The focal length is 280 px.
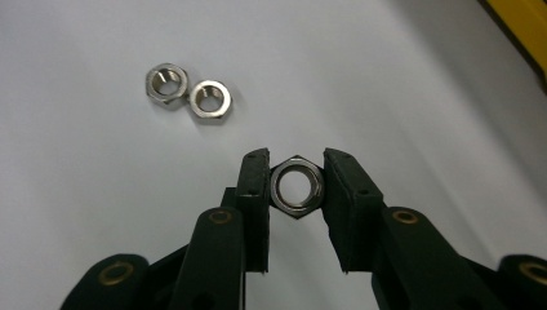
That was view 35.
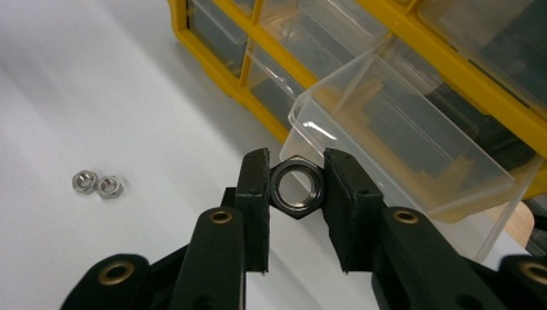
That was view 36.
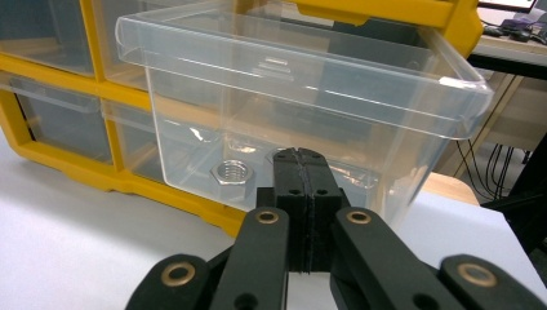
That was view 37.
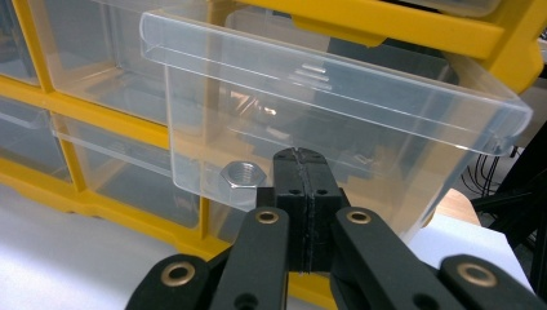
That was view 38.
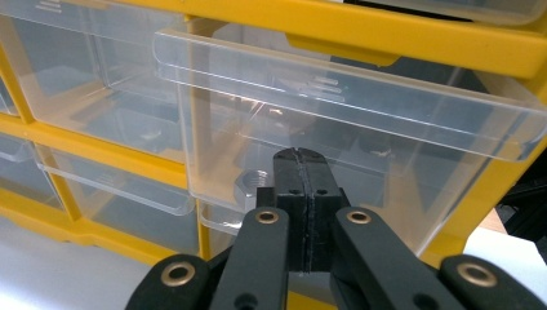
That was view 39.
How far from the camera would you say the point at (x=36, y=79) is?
about 16.0 centimetres
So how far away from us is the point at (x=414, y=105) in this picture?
about 8.7 centimetres
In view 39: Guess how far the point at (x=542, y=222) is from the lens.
about 99.5 centimetres
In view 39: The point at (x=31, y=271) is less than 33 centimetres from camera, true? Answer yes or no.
yes
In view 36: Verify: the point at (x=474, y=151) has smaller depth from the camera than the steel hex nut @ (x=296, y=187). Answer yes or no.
yes
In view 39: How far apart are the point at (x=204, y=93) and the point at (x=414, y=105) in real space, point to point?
about 8.8 centimetres
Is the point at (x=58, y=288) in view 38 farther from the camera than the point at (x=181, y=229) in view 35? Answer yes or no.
yes
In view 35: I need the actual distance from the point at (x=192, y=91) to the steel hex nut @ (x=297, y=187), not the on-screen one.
about 7.4 centimetres
